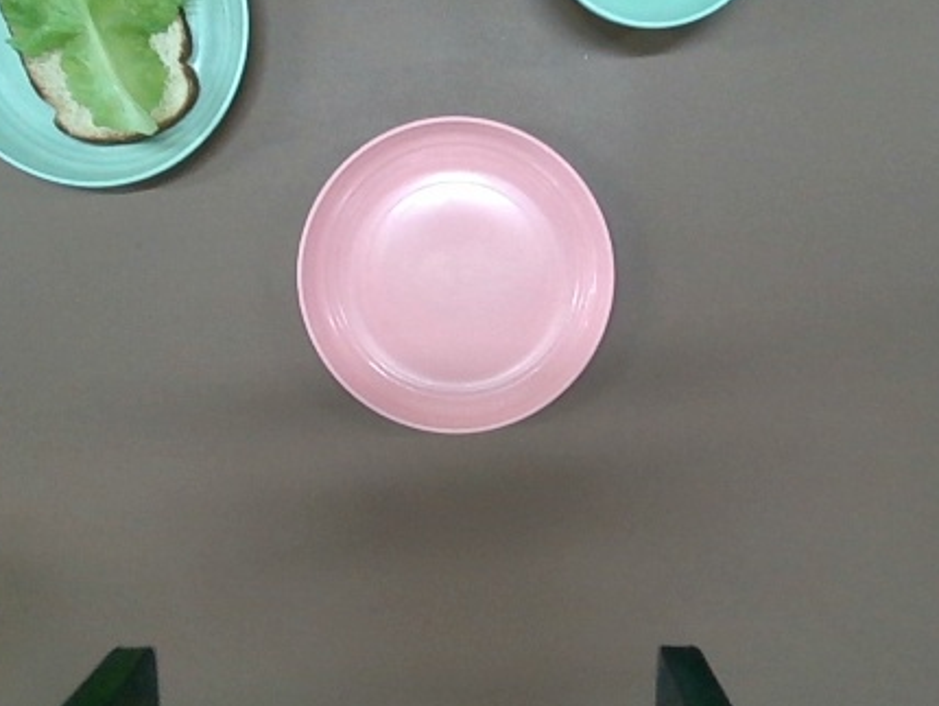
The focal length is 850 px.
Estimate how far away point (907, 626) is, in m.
0.59
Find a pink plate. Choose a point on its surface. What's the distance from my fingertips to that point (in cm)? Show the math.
Where the fingertips would meet: pixel (410, 666), depth: about 16.4 cm
Pink plate: pixel (453, 269), depth: about 54.7 cm
Forward = object depth - fingertip depth = 54.7 - 16.4 = 38.3 cm
Right of the fingertips: about 0.4 cm
Down from the fingertips: about -11.1 cm
Total distance = sqrt(forward^2 + right^2 + down^2) = sqrt(38.3^2 + 0.4^2 + (-11.1)^2) = 39.9 cm
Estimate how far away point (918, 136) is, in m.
0.54
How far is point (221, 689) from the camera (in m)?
0.60
